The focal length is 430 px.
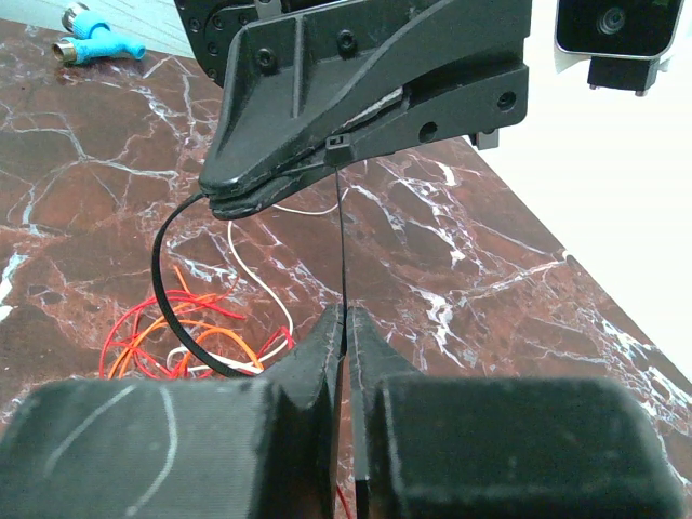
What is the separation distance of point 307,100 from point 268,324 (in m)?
0.224

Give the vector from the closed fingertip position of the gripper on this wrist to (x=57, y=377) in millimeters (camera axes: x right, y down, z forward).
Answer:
(-165, 50, 97)

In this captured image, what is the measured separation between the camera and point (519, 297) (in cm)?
47.4

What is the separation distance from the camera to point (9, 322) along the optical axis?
0.848 ft

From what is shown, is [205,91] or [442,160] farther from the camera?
[442,160]

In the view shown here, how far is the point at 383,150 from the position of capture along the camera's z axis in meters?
0.140

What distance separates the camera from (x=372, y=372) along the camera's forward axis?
0.085m

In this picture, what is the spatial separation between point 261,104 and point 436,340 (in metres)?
0.292

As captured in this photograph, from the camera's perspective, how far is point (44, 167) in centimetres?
36.0

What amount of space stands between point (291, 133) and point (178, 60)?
580 mm

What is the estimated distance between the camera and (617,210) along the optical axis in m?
0.564

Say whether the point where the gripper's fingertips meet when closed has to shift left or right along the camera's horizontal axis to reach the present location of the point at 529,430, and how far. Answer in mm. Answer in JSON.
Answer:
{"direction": "right", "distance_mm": 19}

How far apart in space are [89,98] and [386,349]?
1.629 feet

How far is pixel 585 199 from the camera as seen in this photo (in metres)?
0.602

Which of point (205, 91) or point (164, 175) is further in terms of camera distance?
point (205, 91)

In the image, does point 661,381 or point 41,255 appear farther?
point 661,381

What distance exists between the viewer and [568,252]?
59.7 centimetres

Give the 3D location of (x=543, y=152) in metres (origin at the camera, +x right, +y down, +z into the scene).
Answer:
(0.304, -0.172, 0.660)

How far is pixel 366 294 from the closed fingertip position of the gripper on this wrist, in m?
0.242

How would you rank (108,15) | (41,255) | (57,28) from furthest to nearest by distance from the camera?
1. (108,15)
2. (57,28)
3. (41,255)

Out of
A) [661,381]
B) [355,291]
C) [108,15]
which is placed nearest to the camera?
[355,291]

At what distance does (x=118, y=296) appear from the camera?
11.73 inches

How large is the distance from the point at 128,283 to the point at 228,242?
92 mm

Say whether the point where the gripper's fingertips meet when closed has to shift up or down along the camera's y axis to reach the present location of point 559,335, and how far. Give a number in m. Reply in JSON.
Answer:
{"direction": "down", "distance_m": 0.060}

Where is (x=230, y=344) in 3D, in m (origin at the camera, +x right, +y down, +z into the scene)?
(-0.085, 0.058, 0.304)

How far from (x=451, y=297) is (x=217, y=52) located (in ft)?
1.017

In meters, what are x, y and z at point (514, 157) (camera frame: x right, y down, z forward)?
(0.276, -0.176, 0.707)
